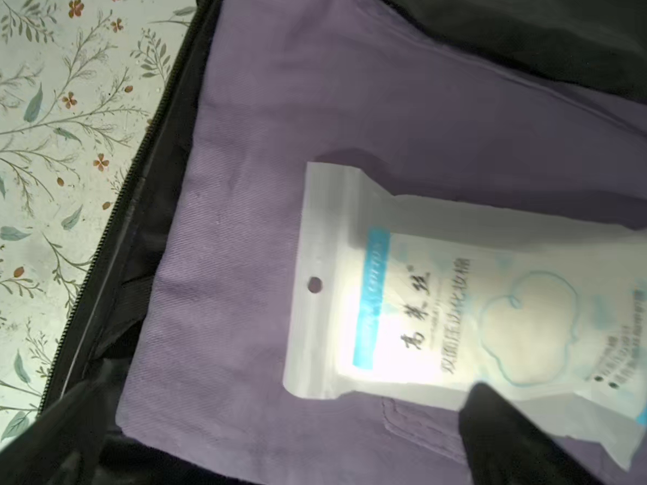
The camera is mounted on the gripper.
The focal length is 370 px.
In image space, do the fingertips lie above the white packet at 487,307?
No.
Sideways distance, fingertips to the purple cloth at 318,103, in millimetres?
The horizontal offset in the image from the tool tip to the purple cloth at 318,103 is 21 mm right.
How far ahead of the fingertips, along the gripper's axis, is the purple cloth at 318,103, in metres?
Counting only the direction the gripper points, the purple cloth at 318,103 is ahead of the jaw tips by 0.135 m.
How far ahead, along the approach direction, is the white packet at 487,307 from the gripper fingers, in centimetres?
The remaining forward travel before the fingers are even with the white packet at 487,307 is 5.8 cm.
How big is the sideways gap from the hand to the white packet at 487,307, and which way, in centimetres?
Seen from the wrist camera, the white packet at 487,307 is offset from the fingertips by 8.9 cm right.
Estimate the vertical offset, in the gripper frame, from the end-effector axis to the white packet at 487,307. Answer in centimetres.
The TCP, moving up or down in the gripper frame to center on the white packet at 487,307, needs to go 2.3 cm down.
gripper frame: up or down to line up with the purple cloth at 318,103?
To aim directly at the purple cloth at 318,103, the end effector must shift, in its own frame, up.
